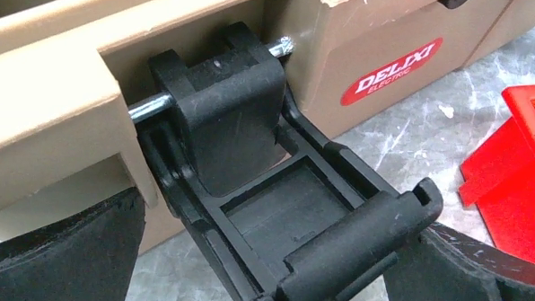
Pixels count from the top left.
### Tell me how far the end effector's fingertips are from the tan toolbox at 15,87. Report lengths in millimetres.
95 mm from the fingertips.

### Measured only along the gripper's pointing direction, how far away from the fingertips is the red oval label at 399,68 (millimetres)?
Looks like 100 mm.

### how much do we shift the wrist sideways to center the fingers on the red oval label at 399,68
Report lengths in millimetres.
Roughly 77 mm to the right.

